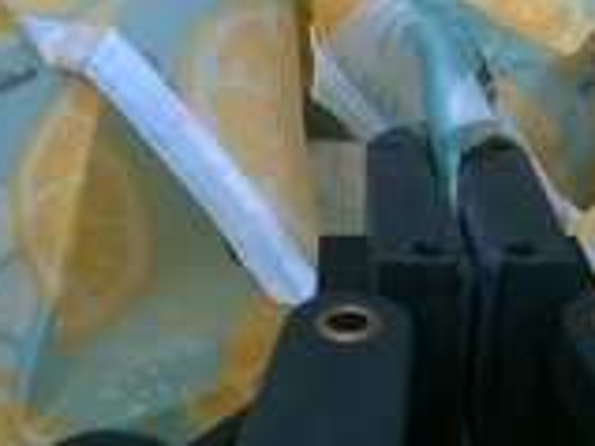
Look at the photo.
the surface at (402, 241) z distance from camera	83 mm.
real distance the surface at (447, 391) to the surface at (566, 380)	15 mm.
the surface at (342, 69) depth (from camera)	132 mm.
